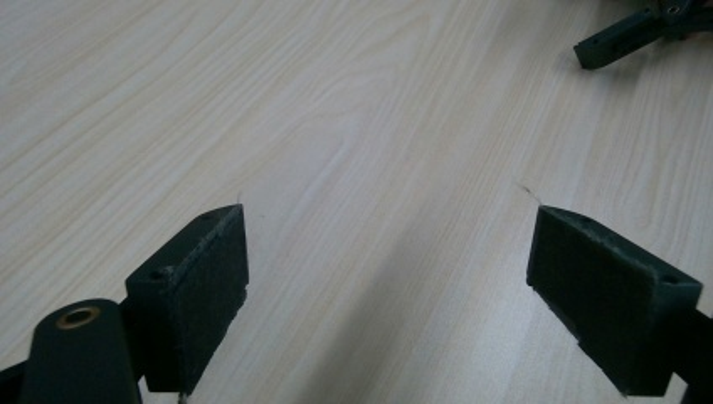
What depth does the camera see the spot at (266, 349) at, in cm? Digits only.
15

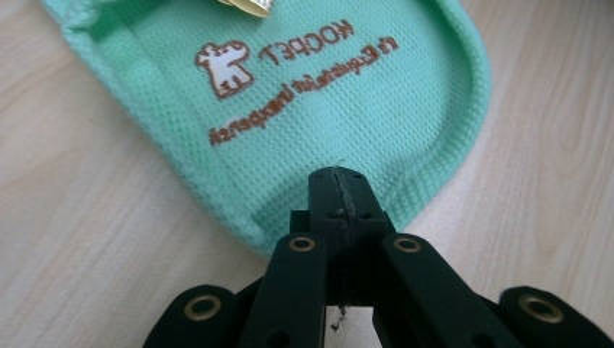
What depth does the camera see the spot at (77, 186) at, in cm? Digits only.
10

